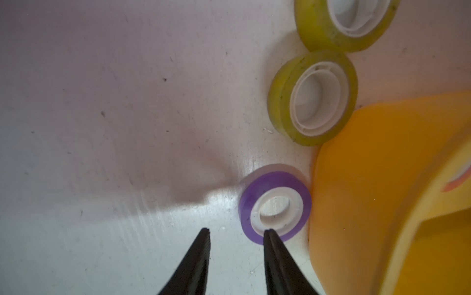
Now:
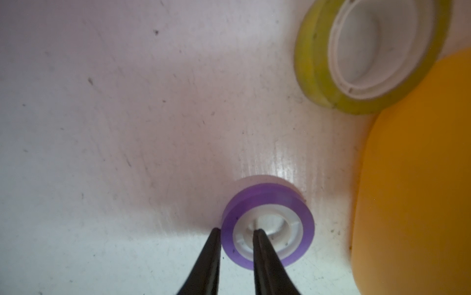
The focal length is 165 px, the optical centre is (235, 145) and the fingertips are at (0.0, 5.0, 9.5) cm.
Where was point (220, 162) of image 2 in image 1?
[211, 178]
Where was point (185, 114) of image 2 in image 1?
[184, 141]
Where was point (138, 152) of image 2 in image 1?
[141, 172]
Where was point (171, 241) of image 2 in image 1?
[164, 247]
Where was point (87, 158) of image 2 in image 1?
[91, 178]
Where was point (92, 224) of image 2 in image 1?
[88, 239]
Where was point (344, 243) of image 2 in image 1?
[304, 236]
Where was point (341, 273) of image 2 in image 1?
[302, 260]
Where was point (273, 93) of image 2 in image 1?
[253, 126]
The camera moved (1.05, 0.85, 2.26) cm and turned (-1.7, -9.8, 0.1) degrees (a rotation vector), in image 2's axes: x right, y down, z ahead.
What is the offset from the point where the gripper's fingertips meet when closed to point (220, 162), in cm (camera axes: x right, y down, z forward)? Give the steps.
In image 1: (211, 178)
Lens distortion: small
Without the rotation = (211, 178) rotated by (1.7, 9.8, -0.1) degrees = (239, 173)
Disparity in x = 239 - 220 = 19 px
Pixels from centre = 239 - 235 = 4 px
Depth = (focal length * move right - pixels from centre * move ahead) / disparity = (165 * 1.05 - 4 * 2.26) / 19 = (173.25 - 9.04) / 19 = 164.21 / 19 = 8.6 cm
Right of the camera = (x - centre x) * depth / focal length = (220 - 235) * 8.6 / 165 = -0.8 cm
Down from the camera = (y - centre y) * depth / focal length = (162 - 145) * 8.6 / 165 = 0.9 cm
From the fingertips = (right, down, depth) - fingertips = (-0.8, 0.9, 8.6) - (0.0, 5.0, 9.5) = (-0.8, -4.1, -0.9) cm
If I closed now, would that point be between the fingertips? no
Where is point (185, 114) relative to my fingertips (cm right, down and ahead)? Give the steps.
In image 1: (184, 141)
Lens distortion: small
Without the rotation = (184, 141) rotated by (1.7, 9.8, -0.1) degrees = (214, 136)
Disparity in x = 214 - 185 = 29 px
Pixels from centre = 214 - 235 = -21 px
Depth = (focal length * move right - pixels from centre * move ahead) / disparity = (165 * 1.05 - (-21) * 2.26) / 29 = (173.25 - (-47.46)) / 29 = 220.71 / 29 = 7.6 cm
Right of the camera = (x - centre x) * depth / focal length = (185 - 235) * 7.6 / 165 = -2.3 cm
Down from the camera = (y - centre y) * depth / focal length = (114 - 145) * 7.6 / 165 = -1.4 cm
From the fingertips = (right, down, depth) - fingertips = (-2.3, -1.4, 7.6) - (0.0, 5.0, 9.5) = (-2.3, -6.4, -1.9) cm
If I closed now, would that point be between the fingertips? no
